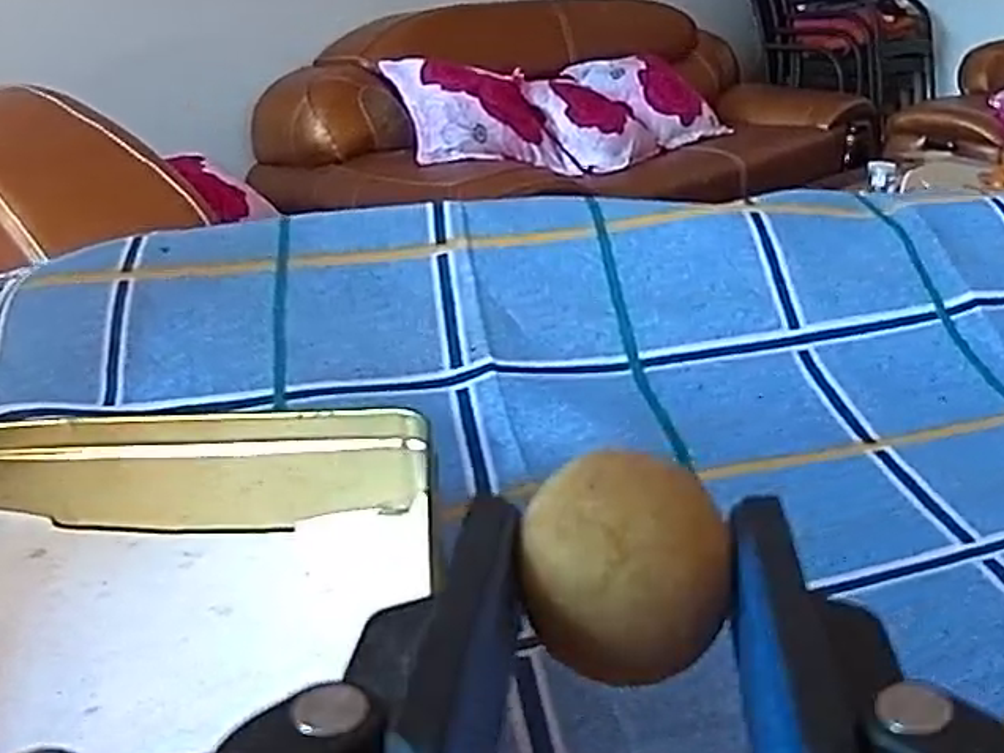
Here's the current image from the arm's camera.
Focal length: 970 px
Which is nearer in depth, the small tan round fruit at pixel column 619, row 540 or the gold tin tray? The small tan round fruit.
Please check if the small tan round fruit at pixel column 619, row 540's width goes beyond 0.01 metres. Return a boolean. True
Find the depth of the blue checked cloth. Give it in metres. 0.425 metres.
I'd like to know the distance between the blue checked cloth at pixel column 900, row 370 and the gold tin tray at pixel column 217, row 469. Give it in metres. 0.292 metres.
